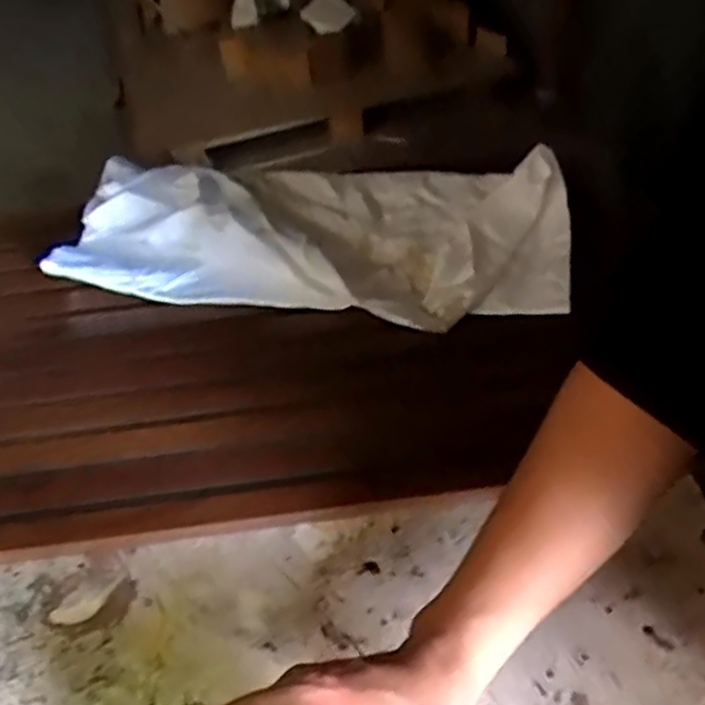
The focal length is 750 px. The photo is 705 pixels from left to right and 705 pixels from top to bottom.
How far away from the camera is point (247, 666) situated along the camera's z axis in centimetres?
43.8

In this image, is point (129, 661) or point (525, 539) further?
point (129, 661)

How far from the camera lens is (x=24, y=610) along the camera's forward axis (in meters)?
0.470

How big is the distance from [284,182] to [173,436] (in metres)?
0.295

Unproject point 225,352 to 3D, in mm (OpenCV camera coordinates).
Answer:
(-98, 0, 581)

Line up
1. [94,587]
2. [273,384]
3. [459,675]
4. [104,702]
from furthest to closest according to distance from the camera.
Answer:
[273,384] > [94,587] > [104,702] > [459,675]

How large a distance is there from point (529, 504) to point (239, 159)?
2.064 m

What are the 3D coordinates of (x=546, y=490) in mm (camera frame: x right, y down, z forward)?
(97, 69, 376)

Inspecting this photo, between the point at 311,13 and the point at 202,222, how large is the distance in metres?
2.310

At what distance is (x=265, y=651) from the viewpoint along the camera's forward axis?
443 millimetres

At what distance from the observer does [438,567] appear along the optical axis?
47.1 cm

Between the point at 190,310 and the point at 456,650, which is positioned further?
the point at 190,310

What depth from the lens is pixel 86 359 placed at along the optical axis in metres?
0.591

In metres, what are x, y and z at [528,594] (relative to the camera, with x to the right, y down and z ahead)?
(0.085, 0.116, 0.362)

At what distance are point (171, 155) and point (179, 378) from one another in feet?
6.429

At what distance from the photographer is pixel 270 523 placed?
1.626 ft

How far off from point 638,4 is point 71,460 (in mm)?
1731

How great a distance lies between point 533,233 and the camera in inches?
25.73

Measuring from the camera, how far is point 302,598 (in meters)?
0.465

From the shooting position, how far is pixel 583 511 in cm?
36.9

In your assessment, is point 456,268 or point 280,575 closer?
point 280,575

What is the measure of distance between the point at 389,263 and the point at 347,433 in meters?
0.164

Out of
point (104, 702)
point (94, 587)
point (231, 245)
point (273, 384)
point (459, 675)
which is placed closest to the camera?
point (459, 675)
